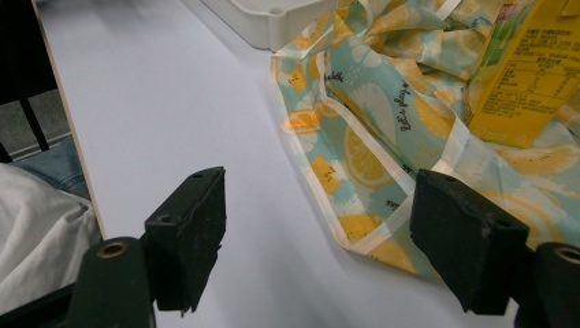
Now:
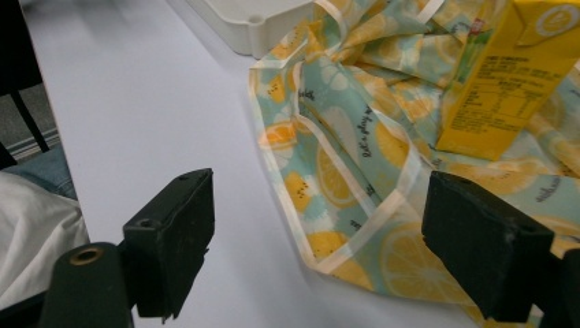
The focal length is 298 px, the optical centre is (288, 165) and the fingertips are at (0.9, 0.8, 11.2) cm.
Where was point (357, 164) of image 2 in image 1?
[392, 142]
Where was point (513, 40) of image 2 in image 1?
[556, 10]
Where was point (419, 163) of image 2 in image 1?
[467, 130]
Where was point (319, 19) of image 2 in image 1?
[344, 6]
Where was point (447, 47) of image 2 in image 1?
[469, 40]
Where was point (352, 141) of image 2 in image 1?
[388, 116]
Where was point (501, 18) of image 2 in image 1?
out of view
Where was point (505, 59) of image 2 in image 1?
[546, 33]
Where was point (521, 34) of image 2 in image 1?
[566, 4]
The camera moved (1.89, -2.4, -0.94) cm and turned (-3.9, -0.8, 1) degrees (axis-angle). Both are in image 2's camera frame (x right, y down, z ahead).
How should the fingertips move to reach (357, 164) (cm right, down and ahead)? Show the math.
Match in image 1: (392, 142)
Lens distortion: small
Corrected for the turn = (392, 142) rotated by (3.9, 0.8, -1) degrees = (397, 119)
Shift in y = 119 − 164 = -45 px
Pixels from centre = 119 − 165 = -46 px
Depth = (focal length × move down − pixels from centre × move ahead) / shift = (298 × (-2.4) − (-46) × (-0.94)) / (-45) = (-715.2 − 43.24) / (-45) = -758.44 / (-45) = 16.9 cm
Right of the camera = (x − centre x) × depth / focal length = (357 − 288) × 16.9 / 298 = 3.9 cm
Down from the camera = (y − centre y) × depth / focal length = (164 − 165) × 16.9 / 298 = -0.1 cm
From the fingertips = (right, down, depth) − fingertips = (3.9, -0.1, 16.9) − (0.9, 0.8, 11.2) = (3.0, -0.9, 5.7) cm
Is that point where the fingertips would close? no
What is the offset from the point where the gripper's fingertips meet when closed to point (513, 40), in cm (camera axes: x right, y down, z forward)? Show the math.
Match in image 1: (556, 10)
Lens distortion: small
Corrected for the turn = (556, 10) rotated by (3.9, 0.8, -1) degrees = (572, -24)
Shift in y = -24 − 40 = -64 px
Pixels from centre = -24 − 165 = -189 px
Depth = (focal length × move down − pixels from centre × move ahead) / shift = (298 × (-2.4) − (-189) × (-0.94)) / (-64) = (-715.2 − 177.66) / (-64) = -892.86 / (-64) = 14.0 cm
Right of the camera = (x − centre x) × depth / focal length = (513 − 288) × 14.0 / 298 = 10.6 cm
Down from the camera = (y − centre y) × depth / focal length = (40 − 165) × 14.0 / 298 = -5.9 cm
From the fingertips = (right, down, depth) − fingertips = (10.6, -5.9, 14.0) − (0.9, 0.8, 11.2) = (9.7, -6.7, 2.8) cm
Is that point where the fingertips would close? no
